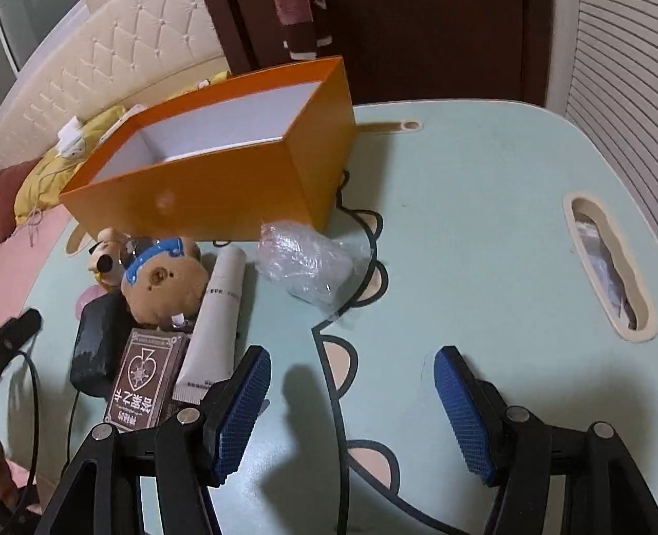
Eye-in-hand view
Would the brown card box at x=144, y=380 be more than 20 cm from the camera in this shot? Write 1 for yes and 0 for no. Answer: 0
